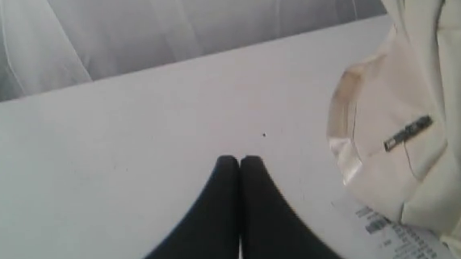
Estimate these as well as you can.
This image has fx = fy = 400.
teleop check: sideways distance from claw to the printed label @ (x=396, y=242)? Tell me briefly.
Estimate: 11.6 cm right.
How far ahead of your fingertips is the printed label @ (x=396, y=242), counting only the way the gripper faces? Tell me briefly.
The printed label @ (x=396, y=242): 13.0 cm.
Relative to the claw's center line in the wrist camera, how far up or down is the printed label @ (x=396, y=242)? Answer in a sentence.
Nudge it 14.1 cm down.
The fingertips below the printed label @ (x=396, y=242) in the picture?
No.
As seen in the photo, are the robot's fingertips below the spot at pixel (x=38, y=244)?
No.
